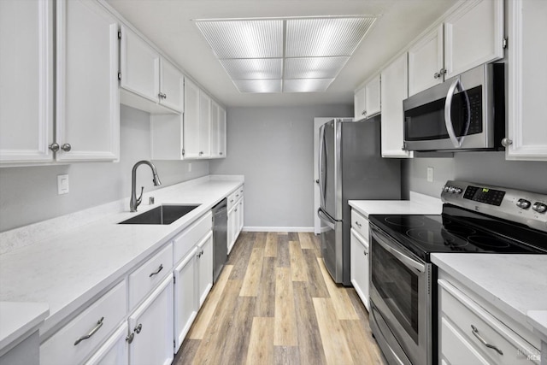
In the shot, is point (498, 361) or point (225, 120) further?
point (225, 120)

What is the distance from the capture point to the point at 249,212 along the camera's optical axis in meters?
4.80

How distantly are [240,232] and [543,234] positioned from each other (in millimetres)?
3899

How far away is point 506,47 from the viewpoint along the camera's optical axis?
1.25 metres

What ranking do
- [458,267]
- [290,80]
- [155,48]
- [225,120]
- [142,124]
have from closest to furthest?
1. [458,267]
2. [155,48]
3. [142,124]
4. [290,80]
5. [225,120]

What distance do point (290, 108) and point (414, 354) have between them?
4.00 m

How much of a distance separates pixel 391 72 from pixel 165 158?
2.28 meters

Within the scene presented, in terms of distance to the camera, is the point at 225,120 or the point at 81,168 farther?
the point at 225,120

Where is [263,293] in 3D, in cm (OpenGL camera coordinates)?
(-10, -108, -257)

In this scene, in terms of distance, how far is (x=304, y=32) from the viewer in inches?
75.0

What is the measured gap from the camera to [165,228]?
1.59 meters

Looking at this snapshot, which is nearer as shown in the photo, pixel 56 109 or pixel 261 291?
pixel 56 109

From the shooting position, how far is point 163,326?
4.88 feet

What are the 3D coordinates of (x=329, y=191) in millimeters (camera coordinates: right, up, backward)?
(596, -91, -2812)

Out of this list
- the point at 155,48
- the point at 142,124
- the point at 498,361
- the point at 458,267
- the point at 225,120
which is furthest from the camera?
the point at 225,120

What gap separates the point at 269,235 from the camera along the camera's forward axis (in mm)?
4516

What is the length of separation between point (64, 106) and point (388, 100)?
239cm

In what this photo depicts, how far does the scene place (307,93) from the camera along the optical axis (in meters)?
3.71

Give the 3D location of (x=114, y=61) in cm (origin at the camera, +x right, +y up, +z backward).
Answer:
(-91, 69, -151)

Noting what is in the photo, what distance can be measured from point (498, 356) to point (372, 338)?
1.22 m

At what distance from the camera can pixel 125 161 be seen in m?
2.20

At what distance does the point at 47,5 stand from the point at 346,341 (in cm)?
247

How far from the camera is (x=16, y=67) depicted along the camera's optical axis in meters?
0.96
